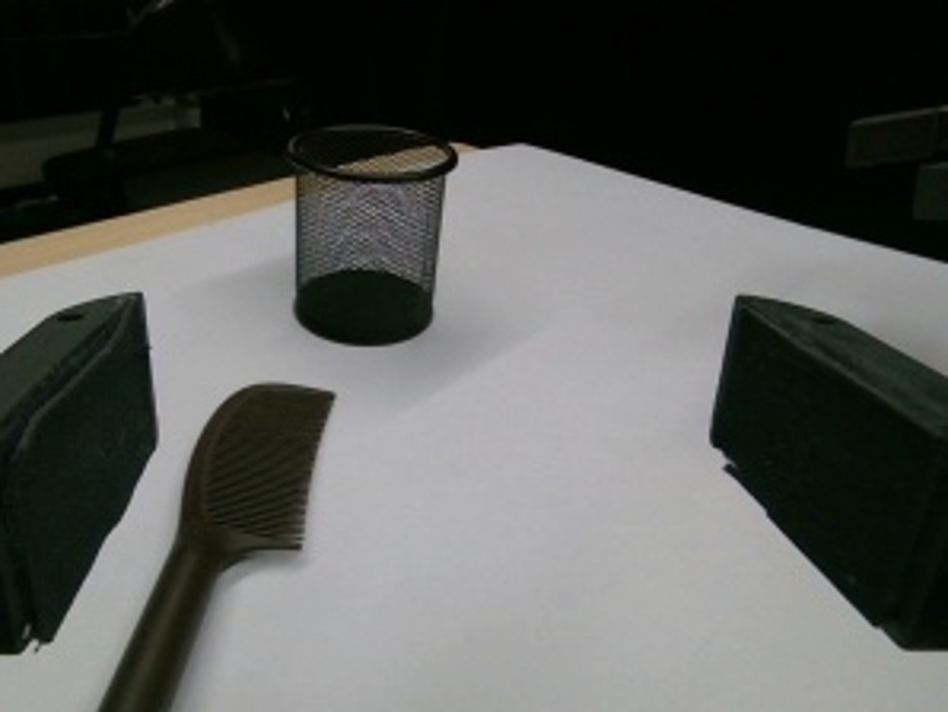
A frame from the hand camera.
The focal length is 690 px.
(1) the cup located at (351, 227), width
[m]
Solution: It's about 0.075m across.
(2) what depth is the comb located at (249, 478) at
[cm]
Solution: Around 28.0cm.
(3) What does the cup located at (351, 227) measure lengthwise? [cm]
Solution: Around 13.0cm long.
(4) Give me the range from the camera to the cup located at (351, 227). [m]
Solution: 0.351m, roughly.
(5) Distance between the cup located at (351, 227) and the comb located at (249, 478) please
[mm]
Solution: Somewhere around 138mm.
